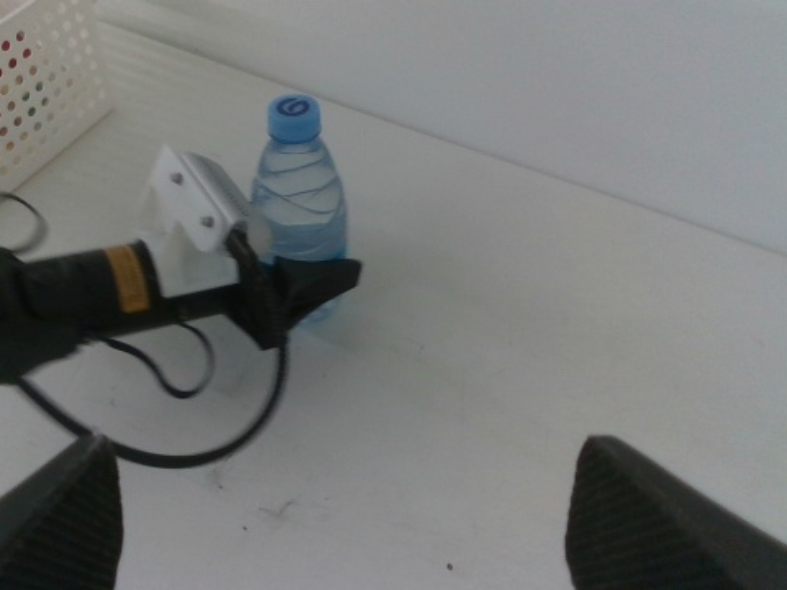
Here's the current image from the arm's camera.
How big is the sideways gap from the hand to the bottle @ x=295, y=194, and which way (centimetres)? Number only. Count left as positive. 1.4
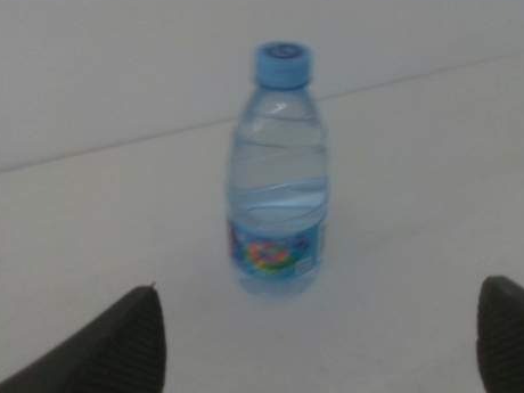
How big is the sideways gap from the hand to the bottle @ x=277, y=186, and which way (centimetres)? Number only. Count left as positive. 1.7
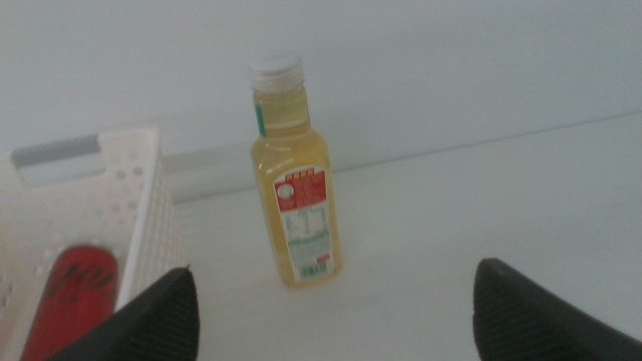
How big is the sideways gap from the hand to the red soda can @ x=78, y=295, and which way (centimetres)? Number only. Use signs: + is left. 20.5
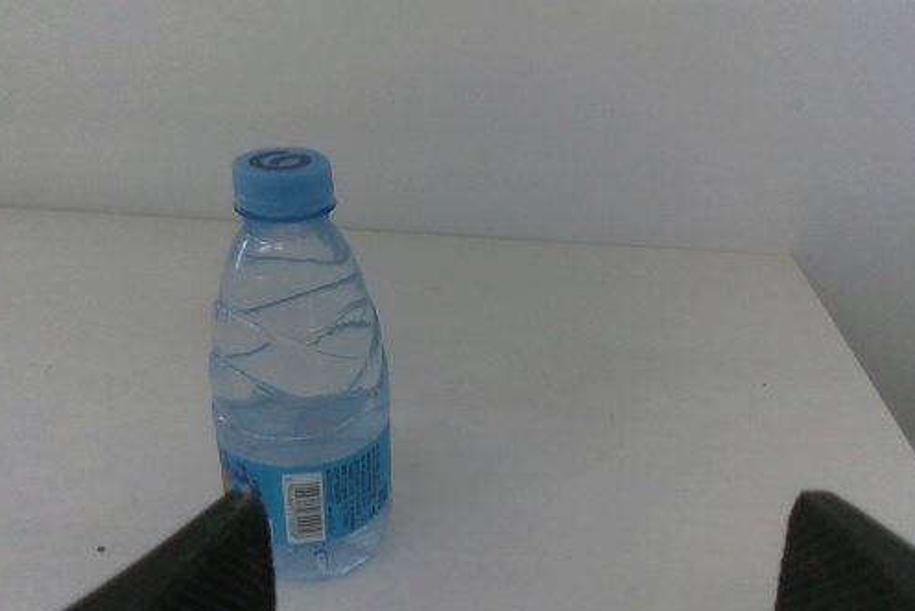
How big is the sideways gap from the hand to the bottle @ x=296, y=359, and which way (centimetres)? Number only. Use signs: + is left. 7.2
